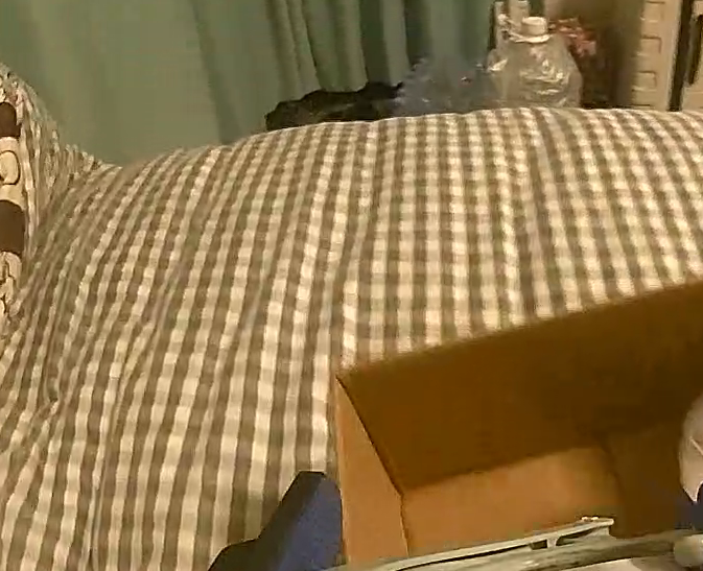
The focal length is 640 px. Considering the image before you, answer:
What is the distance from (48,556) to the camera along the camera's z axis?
1.069 ft

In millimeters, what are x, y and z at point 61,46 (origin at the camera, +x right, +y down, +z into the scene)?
(-523, -404, 982)

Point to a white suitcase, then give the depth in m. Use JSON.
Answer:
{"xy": [676, 20], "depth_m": 1.457}

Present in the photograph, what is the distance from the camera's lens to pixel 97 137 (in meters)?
1.11

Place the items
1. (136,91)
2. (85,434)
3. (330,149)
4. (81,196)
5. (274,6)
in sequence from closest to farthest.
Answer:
(85,434) → (330,149) → (81,196) → (136,91) → (274,6)

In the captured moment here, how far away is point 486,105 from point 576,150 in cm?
108.6

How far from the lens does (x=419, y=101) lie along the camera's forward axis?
1728 millimetres

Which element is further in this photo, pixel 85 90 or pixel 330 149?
pixel 85 90

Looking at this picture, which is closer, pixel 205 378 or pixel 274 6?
pixel 205 378

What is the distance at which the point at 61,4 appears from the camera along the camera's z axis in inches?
37.80

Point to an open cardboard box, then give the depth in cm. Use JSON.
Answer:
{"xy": [498, 376], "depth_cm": 28.1}

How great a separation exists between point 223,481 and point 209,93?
1.42 meters

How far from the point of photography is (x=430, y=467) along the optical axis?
325 mm

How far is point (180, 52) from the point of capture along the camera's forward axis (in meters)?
1.42

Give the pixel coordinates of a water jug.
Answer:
[530, 63]

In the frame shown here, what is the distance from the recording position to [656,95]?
1.61 m

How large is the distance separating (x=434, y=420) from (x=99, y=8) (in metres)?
1.11

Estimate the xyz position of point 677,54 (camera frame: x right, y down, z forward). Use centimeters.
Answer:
(85.8, -65.5, 152.1)

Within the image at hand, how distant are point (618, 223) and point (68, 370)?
0.41 meters

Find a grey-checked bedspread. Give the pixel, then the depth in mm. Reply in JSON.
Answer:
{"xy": [541, 209], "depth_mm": 457}

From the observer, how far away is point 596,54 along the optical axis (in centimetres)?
168.6
